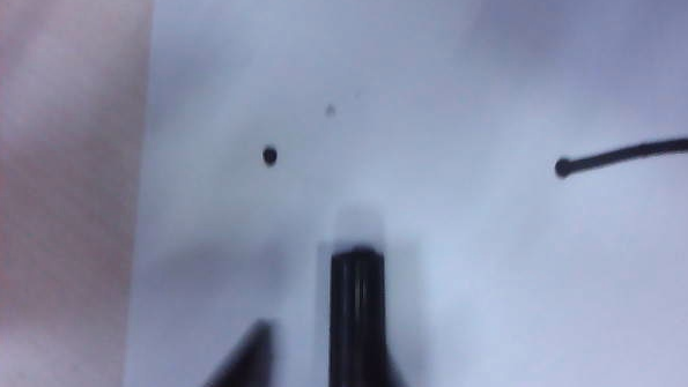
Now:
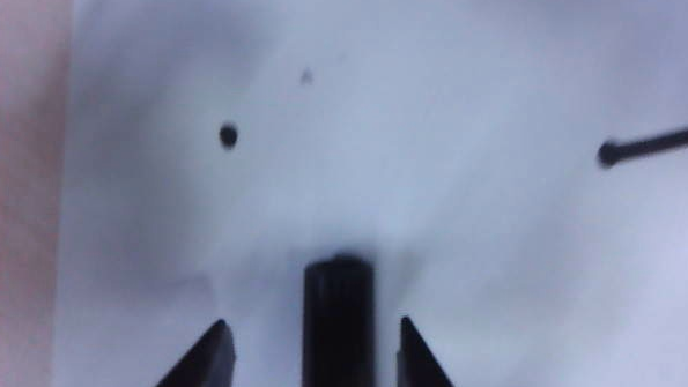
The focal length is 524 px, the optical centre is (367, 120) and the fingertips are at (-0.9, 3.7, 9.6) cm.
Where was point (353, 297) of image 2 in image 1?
[370, 278]
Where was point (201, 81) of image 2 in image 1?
[249, 113]
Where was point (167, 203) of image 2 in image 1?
[221, 208]
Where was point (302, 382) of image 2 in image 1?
[329, 353]
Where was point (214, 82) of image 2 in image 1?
[259, 114]
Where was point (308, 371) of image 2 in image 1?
[334, 343]
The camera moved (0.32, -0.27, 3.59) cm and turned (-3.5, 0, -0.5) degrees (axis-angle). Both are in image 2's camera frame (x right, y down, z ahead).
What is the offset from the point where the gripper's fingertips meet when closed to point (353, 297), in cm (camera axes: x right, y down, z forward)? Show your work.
In image 1: (370, 278)
Lens distortion: small
Corrected for the turn = (370, 278) rotated by (3.5, 0, 0.5) degrees = (369, 244)
Disparity in y = 244 - 297 = -53 px
Pixels from centre = 244 - 120 = 124 px
Depth = (focal length · move down - pixels from centre · move ahead) / disparity = (524 · (-0.27) - 124 · 3.59) / (-53) = (-141.48 - 445.16) / (-53) = -586.64 / (-53) = 11.1 cm
Right of the camera = (x - centre x) · depth / focal length = (353 - 367) · 11.1 / 524 = -0.3 cm
Down from the camera = (y - centre y) · depth / focal length = (297 - 120) · 11.1 / 524 = 3.7 cm
Offset = (right, down, depth) - fingertips = (-0.3, 3.7, 11.1) - (-0.9, 3.7, 9.6) = (0.6, 0.0, 1.5) cm
Between the fingers? maybe
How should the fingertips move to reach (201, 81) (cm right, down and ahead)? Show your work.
In image 1: (249, 113)
Lens distortion: small
Corrected for the turn = (249, 113) rotated by (3.5, 0, 0.5) degrees = (249, 80)
Disparity in x = 249 - 201 = 48 px
Pixels from centre = 249 - 367 = -118 px
Depth = (focal length · move right - pixels from centre · move ahead) / disparity = (524 · 0.32 - (-118) · 3.59) / 48 = (167.68 - (-423.62)) / 48 = 591.3 / 48 = 12.3 cm
Right of the camera = (x - centre x) · depth / focal length = (201 - 367) · 12.3 / 524 = -3.9 cm
Down from the camera = (y - centre y) · depth / focal length = (81 - 120) · 12.3 / 524 = -0.9 cm
Offset = (right, down, depth) - fingertips = (-3.9, -0.9, 12.3) - (-0.9, 3.7, 9.6) = (-3.0, -4.6, 2.7) cm
Between the fingers? no
